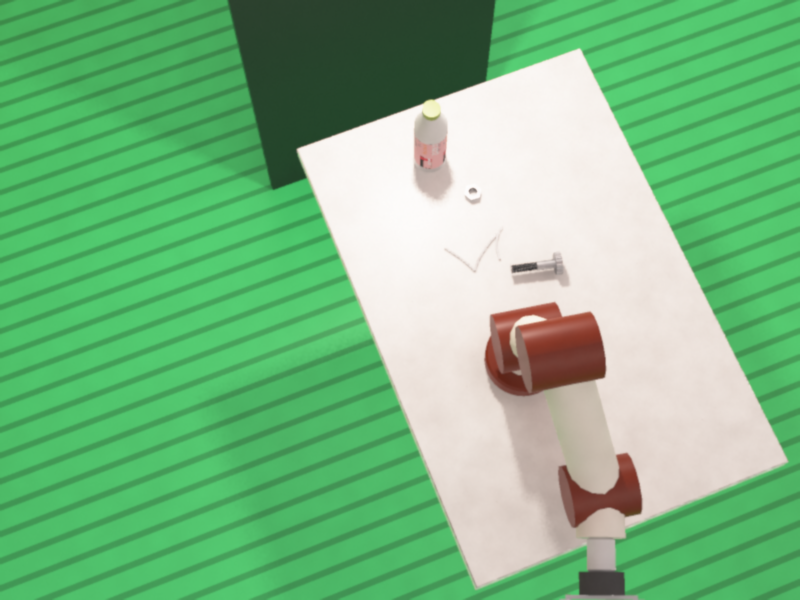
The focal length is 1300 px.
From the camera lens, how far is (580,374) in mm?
1717

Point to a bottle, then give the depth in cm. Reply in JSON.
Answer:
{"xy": [430, 138], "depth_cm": 210.4}

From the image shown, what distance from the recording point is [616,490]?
1.875m

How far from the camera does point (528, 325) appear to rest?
1.735 metres

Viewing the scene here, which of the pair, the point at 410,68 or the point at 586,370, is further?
the point at 410,68

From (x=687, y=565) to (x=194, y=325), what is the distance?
4.111 feet

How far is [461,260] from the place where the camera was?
85.23 inches

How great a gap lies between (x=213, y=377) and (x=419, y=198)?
3.277ft

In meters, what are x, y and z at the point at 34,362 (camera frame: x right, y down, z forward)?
(-0.854, 0.146, 3.030)

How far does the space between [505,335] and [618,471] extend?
261 mm

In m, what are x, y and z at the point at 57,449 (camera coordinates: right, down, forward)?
(-0.782, 0.341, 2.960)

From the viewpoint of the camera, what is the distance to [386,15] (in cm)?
263.9

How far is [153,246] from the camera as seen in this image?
10.258ft

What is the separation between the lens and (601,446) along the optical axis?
5.980 feet

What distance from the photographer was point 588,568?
1.889 meters

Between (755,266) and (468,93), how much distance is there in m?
1.140

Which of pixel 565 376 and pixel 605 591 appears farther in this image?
pixel 605 591

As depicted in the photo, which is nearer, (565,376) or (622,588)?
(565,376)
